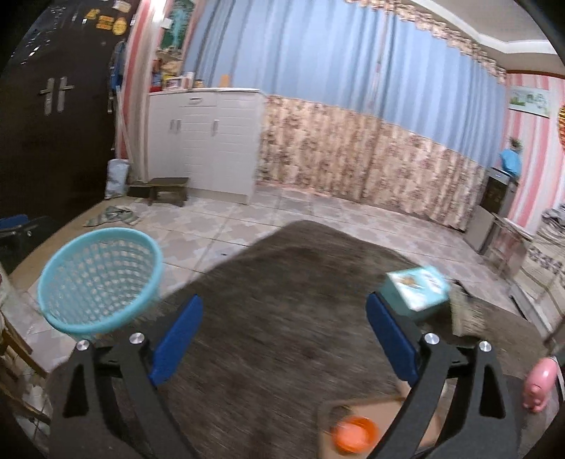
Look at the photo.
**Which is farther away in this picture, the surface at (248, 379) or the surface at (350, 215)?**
surface at (350, 215)

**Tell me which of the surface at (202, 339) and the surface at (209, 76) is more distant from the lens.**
surface at (209, 76)

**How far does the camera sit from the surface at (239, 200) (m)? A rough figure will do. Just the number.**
1.8

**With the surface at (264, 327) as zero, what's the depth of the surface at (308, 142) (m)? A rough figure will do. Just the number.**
1.8

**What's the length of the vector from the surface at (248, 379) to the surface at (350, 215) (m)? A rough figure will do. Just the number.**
1.9

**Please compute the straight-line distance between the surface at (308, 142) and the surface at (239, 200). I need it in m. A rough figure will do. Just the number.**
0.9

